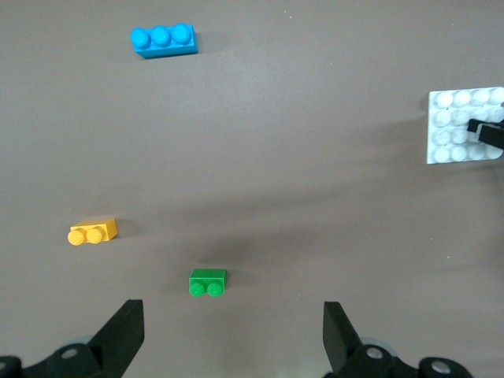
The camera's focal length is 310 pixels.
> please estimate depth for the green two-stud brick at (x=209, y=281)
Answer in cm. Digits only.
54.6
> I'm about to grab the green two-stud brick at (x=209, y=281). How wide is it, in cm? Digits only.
6.3
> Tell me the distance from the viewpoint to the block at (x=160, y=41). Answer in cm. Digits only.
45.8
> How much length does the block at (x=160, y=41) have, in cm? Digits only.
9.6
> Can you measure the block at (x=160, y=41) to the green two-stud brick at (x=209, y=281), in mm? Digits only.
403
